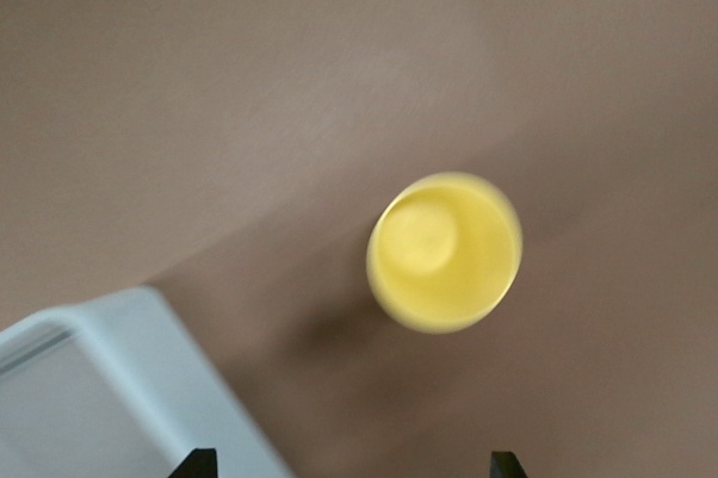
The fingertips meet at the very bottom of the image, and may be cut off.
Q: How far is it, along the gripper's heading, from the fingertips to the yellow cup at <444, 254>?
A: about 0.156 m
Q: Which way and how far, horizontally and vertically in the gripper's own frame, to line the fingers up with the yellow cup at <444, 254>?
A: right by 0.050 m; up by 0.069 m
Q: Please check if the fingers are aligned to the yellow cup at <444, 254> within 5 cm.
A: no
